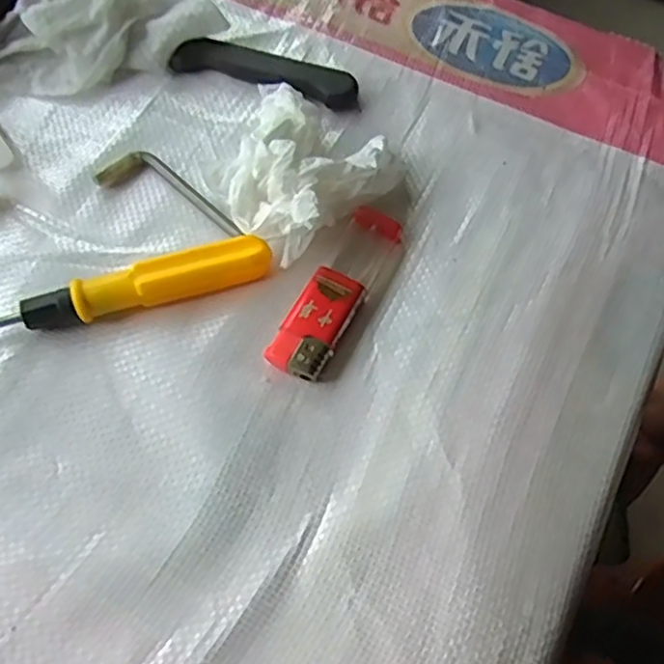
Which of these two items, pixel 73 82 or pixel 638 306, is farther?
pixel 73 82

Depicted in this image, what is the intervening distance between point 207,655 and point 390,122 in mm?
246

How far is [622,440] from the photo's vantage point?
0.259 m

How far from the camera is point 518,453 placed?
9.94 inches

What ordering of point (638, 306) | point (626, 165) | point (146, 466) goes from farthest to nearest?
point (626, 165), point (638, 306), point (146, 466)

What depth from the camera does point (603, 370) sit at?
27.0 cm

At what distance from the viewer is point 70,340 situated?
0.277 metres

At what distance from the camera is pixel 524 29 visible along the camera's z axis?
35.7 cm

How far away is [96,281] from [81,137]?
0.312ft

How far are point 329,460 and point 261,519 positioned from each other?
0.033 metres

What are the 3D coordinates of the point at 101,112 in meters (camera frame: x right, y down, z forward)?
(-0.113, -0.108, 0.331)

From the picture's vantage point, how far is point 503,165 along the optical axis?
1.033 ft

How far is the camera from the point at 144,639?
23.0cm

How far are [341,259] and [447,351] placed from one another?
61 millimetres

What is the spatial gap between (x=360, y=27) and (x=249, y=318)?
0.589ft

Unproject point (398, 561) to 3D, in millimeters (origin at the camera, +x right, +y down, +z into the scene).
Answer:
(23, 81, 237)

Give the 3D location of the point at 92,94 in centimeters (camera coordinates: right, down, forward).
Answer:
(-11.9, -11.8, 33.5)

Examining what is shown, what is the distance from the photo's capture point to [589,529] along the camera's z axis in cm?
24.4

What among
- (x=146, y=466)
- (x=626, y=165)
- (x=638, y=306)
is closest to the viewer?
(x=146, y=466)

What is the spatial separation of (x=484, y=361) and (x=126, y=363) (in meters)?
0.144

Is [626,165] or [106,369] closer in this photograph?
[106,369]

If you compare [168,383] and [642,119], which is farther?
[642,119]

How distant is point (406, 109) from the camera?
1.097ft
